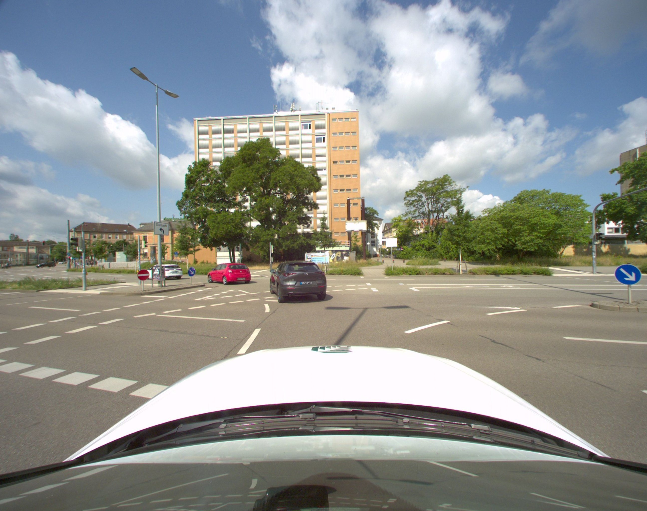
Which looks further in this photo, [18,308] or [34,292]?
[34,292]

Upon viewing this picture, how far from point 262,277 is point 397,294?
16.2 m

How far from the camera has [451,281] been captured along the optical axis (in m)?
15.8

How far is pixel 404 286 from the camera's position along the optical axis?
42.8 feet

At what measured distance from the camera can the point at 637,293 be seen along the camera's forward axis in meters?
9.34

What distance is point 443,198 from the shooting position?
49.1 m

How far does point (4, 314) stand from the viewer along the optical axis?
795 centimetres

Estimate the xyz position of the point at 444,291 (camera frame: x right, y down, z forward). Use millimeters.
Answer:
(5188, 1662, 10821)

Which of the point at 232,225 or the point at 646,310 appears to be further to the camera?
the point at 232,225

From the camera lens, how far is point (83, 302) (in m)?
10.2

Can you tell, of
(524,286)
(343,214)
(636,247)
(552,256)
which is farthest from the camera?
(343,214)

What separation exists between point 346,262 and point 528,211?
2005 centimetres

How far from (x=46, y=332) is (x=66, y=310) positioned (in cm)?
398

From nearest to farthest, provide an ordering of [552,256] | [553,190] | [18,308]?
1. [18,308]
2. [553,190]
3. [552,256]

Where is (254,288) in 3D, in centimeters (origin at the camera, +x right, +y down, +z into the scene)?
(-423, 193, 1395)

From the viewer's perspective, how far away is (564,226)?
2152 centimetres

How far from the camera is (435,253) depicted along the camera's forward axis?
50241 millimetres

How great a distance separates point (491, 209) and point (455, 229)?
33.0 ft

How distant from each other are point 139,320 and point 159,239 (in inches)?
3305

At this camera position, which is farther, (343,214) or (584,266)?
(343,214)

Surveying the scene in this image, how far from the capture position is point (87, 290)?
14.8 m

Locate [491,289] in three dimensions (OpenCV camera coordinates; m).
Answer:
(7.75, 1.65, 11.47)

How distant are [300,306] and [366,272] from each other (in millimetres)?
17570
